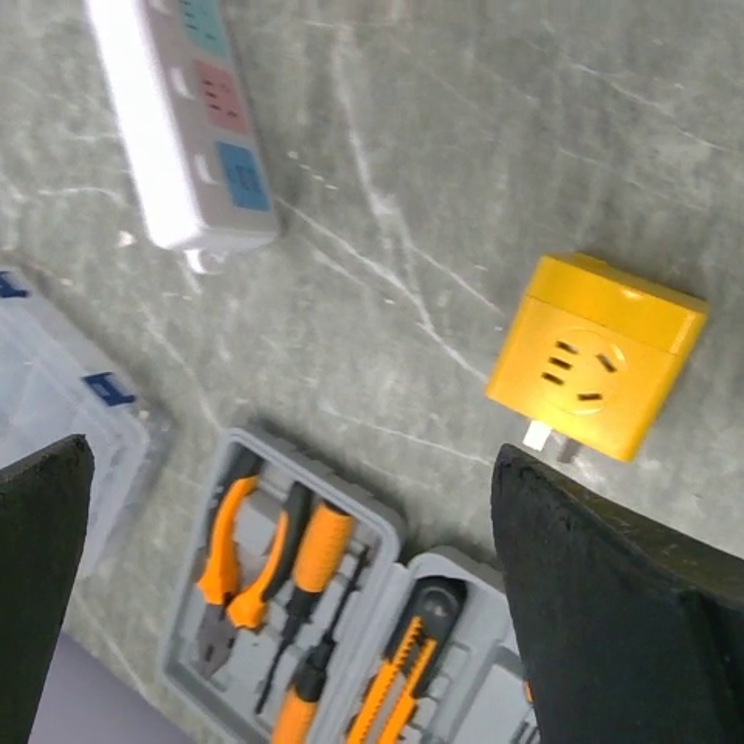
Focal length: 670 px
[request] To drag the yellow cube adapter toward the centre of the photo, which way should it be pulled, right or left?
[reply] left
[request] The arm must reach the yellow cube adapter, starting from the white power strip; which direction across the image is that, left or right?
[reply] right
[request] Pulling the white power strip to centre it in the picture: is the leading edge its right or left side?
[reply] right
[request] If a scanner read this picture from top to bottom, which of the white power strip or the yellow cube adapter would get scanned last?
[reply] the yellow cube adapter
